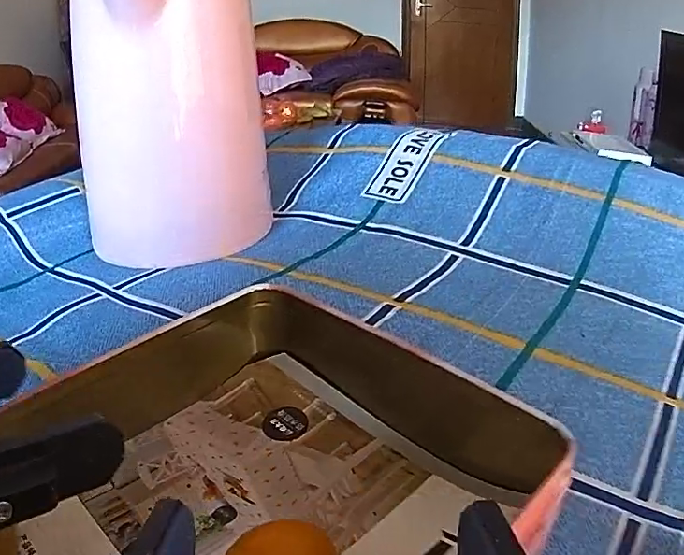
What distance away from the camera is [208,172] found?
363mm

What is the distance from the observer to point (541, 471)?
0.562ft

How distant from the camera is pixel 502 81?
418.4 centimetres

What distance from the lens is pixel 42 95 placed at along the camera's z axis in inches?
121.30

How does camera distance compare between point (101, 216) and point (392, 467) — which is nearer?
point (392, 467)

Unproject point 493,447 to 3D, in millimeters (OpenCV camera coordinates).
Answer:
(52, 57, 185)

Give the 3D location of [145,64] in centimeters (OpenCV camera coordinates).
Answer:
(-11.7, -13.4, 32.1)

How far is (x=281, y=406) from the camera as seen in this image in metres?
0.237

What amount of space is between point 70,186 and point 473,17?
4.178 metres

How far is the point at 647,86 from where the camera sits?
2.025m

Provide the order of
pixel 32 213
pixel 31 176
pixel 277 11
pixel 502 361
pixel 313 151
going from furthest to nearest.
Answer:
pixel 277 11 > pixel 31 176 > pixel 313 151 > pixel 32 213 > pixel 502 361

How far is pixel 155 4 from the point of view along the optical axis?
303 millimetres

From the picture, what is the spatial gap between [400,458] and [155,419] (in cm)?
10.2

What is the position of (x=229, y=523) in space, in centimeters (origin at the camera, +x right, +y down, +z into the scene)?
(-3.9, 8.5, 18.3)

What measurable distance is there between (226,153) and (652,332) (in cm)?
28.3

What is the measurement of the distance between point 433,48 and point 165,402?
14.179ft

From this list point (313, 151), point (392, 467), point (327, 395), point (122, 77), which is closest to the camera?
point (392, 467)

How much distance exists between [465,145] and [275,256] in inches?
6.84

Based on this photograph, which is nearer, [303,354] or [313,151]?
[303,354]

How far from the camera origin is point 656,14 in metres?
2.054

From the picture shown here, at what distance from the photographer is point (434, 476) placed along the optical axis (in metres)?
0.201

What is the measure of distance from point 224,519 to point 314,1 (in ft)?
13.890

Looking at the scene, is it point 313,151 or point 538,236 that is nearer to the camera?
point 538,236
